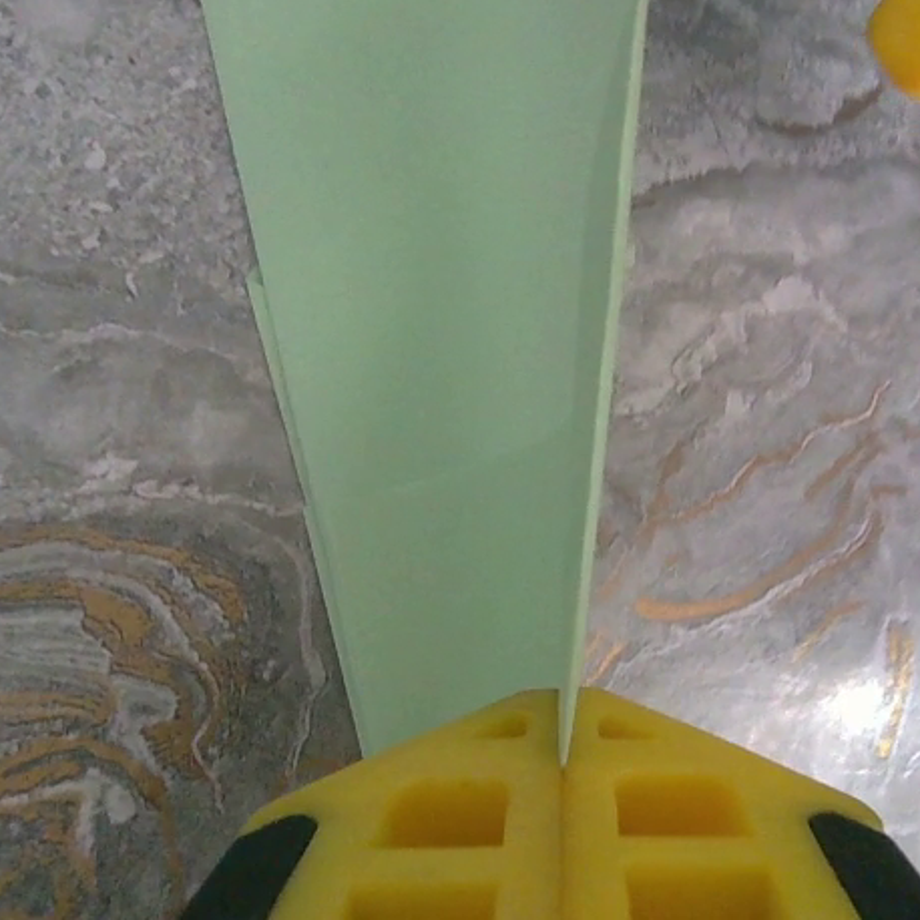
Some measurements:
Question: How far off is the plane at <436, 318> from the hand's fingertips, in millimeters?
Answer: 67

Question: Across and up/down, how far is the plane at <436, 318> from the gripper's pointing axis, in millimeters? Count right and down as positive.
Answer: [-20, -34]

